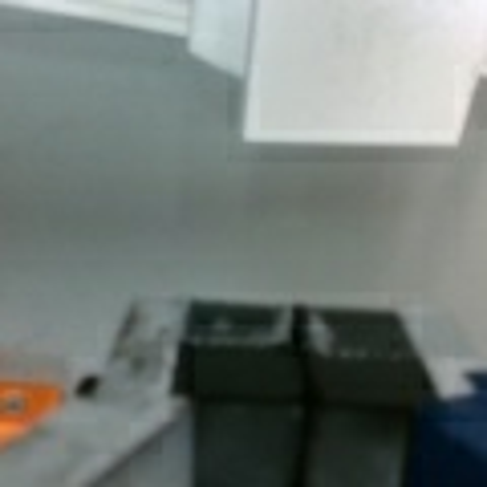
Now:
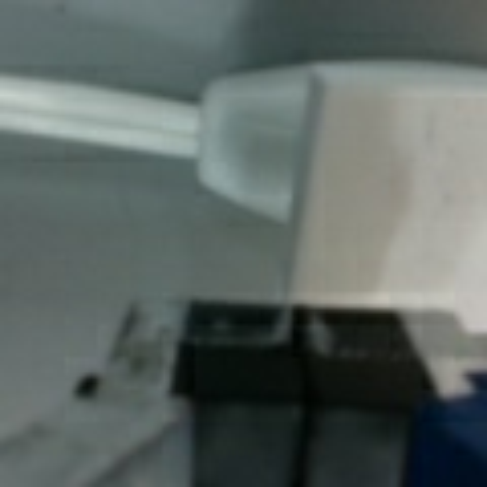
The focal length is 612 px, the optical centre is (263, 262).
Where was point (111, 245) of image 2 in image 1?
[127, 119]
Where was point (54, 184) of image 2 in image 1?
[87, 71]
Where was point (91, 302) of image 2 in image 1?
[112, 164]
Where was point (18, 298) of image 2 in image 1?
[59, 161]
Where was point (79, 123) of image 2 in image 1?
[110, 14]
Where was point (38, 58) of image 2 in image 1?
out of view
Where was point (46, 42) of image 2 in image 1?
out of view
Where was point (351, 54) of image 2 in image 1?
out of view
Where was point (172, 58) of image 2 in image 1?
out of view
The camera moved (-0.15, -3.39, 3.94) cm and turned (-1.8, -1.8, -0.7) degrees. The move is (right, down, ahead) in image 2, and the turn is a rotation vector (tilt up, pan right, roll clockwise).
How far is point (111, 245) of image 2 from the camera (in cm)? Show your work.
In image 1: (127, 119)
Lens distortion: small
With the camera's turn undone = (127, 119) rotated by (1.8, 1.8, 0.7) degrees = (148, 98)
Parallax in y = 98 − 245 = -147 px
Pixels from centre = 98 − 262 = -164 px
Depth = (focal length × move down − pixels from centre × move ahead) ÷ parallax = (612 × (-3.39) − (-164) × 3.94) ÷ (-147) = (-2074.68 − (-646.16)) ÷ (-147) = -1428.52 ÷ (-147) = 9.7 cm
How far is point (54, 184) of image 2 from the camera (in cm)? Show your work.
In image 1: (87, 71)
Lens distortion: small
With the camera's turn undone = (87, 71) rotated by (1.8, 1.8, 0.7) degrees = (108, 49)
Parallax in y = 49 − 184 = -135 px
Pixels from centre = 49 − 262 = -213 px
Depth = (focal length × move down − pixels from centre × move ahead) ÷ parallax = (612 × (-3.39) − (-213) × 3.94) ÷ (-135) = (-2074.68 − (-839.22)) ÷ (-135) = -1235.46 ÷ (-135) = 9.2 cm
